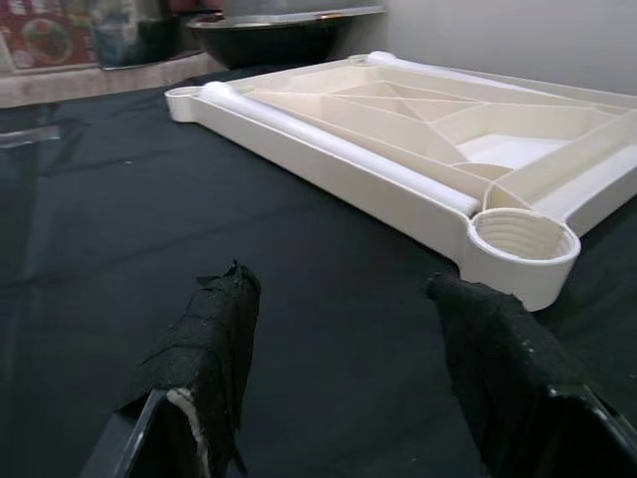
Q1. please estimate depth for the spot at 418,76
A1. about 22.0 inches

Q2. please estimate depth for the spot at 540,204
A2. about 10.4 inches

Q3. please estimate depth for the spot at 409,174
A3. about 11.3 inches

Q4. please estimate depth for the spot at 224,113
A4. about 18.5 inches

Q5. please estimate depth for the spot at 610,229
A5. about 11.0 inches

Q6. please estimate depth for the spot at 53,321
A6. about 9.1 inches

